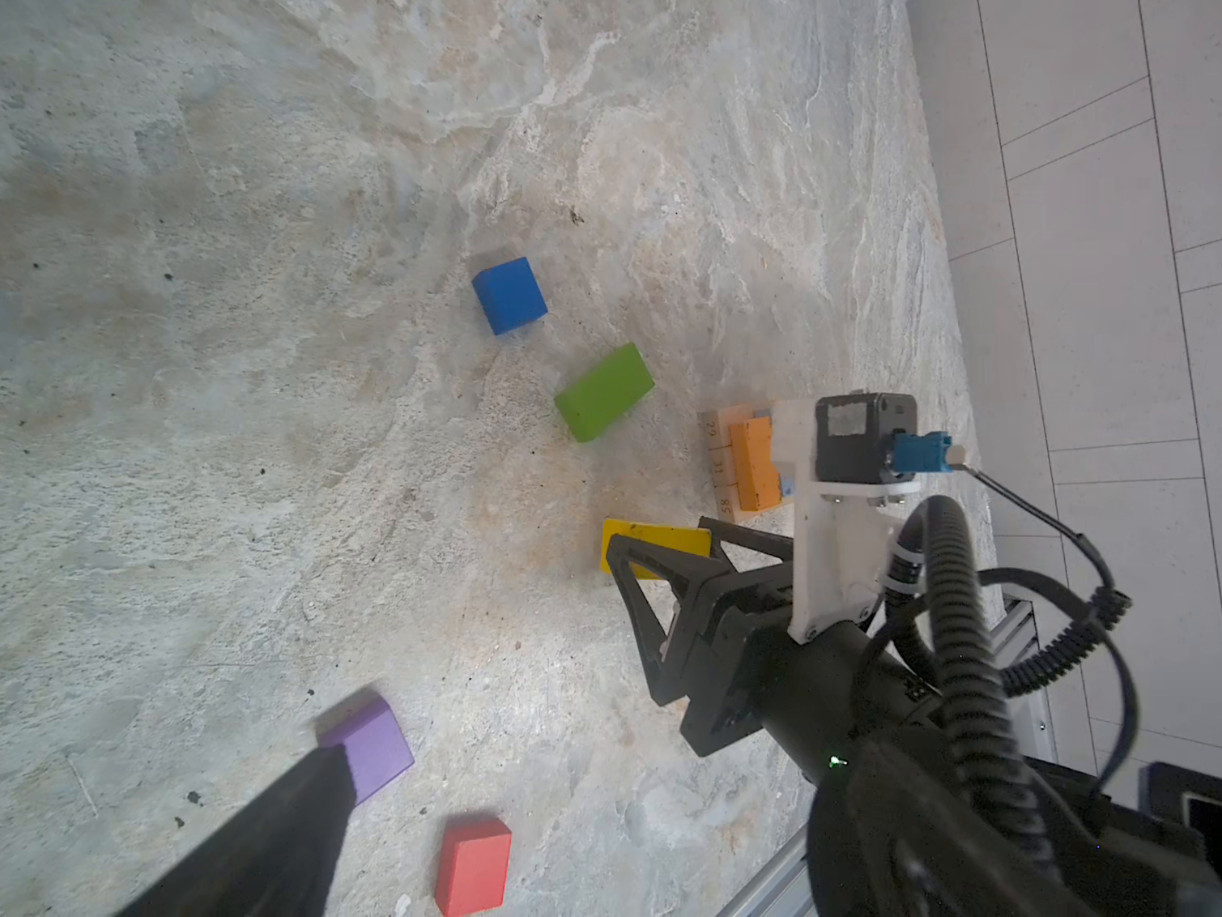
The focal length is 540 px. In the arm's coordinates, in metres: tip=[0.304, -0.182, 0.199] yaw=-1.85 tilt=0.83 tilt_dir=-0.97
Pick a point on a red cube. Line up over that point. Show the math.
Red cube: pixel (478, 844)
Spot straight below the gripper: (359, 634)
Gap right in the image ≈ 0.055 m
Gap up in the image ≈ -0.094 m
Image right, in the arm's axes = (cos(yaw), sin(yaw)) = (cos(-1.85), sin(-1.85)) = (-0.276, -0.961)
Image up, in the arm's axes = (-sin(yaw), cos(yaw)) = (0.961, -0.276)
Move = gap right × image right + gap up × image up = 0.055 × (-0.276, -0.961) + (-0.094) × (0.961, -0.276) = (-0.106, -0.027) m
Target = tip + move = (0.304, -0.182) + (-0.106, -0.027) = (0.198, -0.209) m
Distance to move = √((-0.106)² + (-0.027)²) = 0.109 m
Lined up before the move (within 0.02 m)? 0.109 ≥ 0.02, so no
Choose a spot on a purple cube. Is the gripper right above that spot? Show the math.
Purple cube: pixel (369, 732)
Spot straight below the gripper: (359, 634)
Gap right in the image ≈ 0.003 m
Gap up in the image ≈ -0.037 m
Image right, in the arm's axes = (cos(yaw), sin(yaw)) = (cos(-1.85), sin(-1.85)) = (-0.276, -0.961)
Image up, in the arm's axes = (-sin(yaw), cos(yaw)) = (0.961, -0.276)
Move = gap right × image right + gap up × image up = 0.003 × (-0.276, -0.961) + (-0.037) × (0.961, -0.276) = (-0.036, 0.007) m
Target = tip + move = (0.304, -0.182) + (-0.036, 0.007) = (0.268, -0.175) m
Distance to move = √((-0.036)² + 0.007²) = 0.037 m
Lined up (within 0.02 m)? 0.037 ≥ 0.02, so no
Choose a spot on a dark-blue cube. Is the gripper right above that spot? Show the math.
Dark-blue cube: pixel (504, 287)
Spot straight below the gripper: (359, 634)
Gap right in the image ≈ 0.058 m
Gap up in the image ≈ 0.163 m
Image right, in the arm's axes = (cos(yaw), sin(yaw)) = (cos(-1.85), sin(-1.85)) = (-0.276, -0.961)
Image up, in the arm's axes = (-sin(yaw), cos(yaw)) = (0.961, -0.276)
Move = gap right × image right + gap up × image up = 0.058 × (-0.276, -0.961) + 0.163 × (0.961, -0.276) = (0.141, -0.101) m
Target = tip + move = (0.304, -0.182) + (0.141, -0.101) = (0.445, -0.283) m
Distance to move = √(0.141² + (-0.101)²) = 0.173 m
Lined up (within 0.02 m)? 0.173 ≥ 0.02, so no
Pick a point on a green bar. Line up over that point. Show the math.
Green bar: pixel (618, 381)
Spot straight below the gripper: (359, 634)
Gap right in the image ≈ 0.132 m
Gap up in the image ≈ 0.127 m
Image right, in the arm's axes = (cos(yaw), sin(yaw)) = (cos(-1.85), sin(-1.85)) = (-0.276, -0.961)
Image up, in the arm's axes = (-sin(yaw), cos(yaw)) = (0.961, -0.276)
Move = gap right × image right + gap up × image up = 0.132 × (-0.276, -0.961) + 0.127 × (0.961, -0.276) = (0.086, -0.162) m
Target = tip + move = (0.304, -0.182) + (0.086, -0.162) = (0.390, -0.344) m
Distance to move = √(0.086² + (-0.162)²) = 0.183 m
Lined up before the move (within 0.02 m)? 0.183 ≥ 0.02, so no
